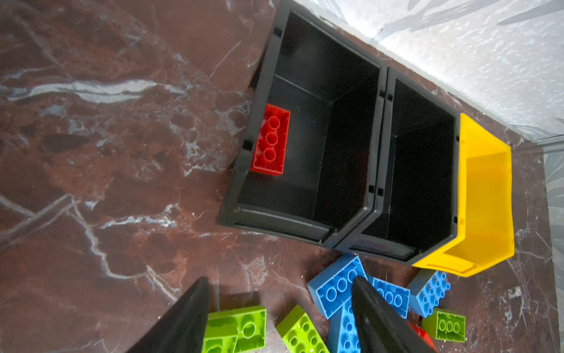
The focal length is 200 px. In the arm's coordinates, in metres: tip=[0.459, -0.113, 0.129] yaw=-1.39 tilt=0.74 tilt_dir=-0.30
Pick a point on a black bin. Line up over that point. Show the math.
Black bin: pixel (283, 221)
Spot straight below the gripper: (236, 249)
Error right in the picture ≈ 0.031 m
Error up in the picture ≈ 0.026 m
Picture right, in the arm's axes = (cos(yaw), sin(yaw)) = (cos(-1.39), sin(-1.39)) = (0.180, -0.984)
Picture up, in the arm's axes = (-sin(yaw), cos(yaw)) = (0.984, 0.180)
Move = error right × picture right + error up × picture up = 0.031 × (0.180, -0.984) + 0.026 × (0.984, 0.180) = (0.031, -0.026) m
Target = tip + move = (0.459, -0.113) + (0.031, -0.026) = (0.490, -0.139) m
Length of the move = √(0.031² + (-0.026)²) = 0.040 m
Lined up already (within 0.02 m)? 0.040 ≥ 0.02, so no
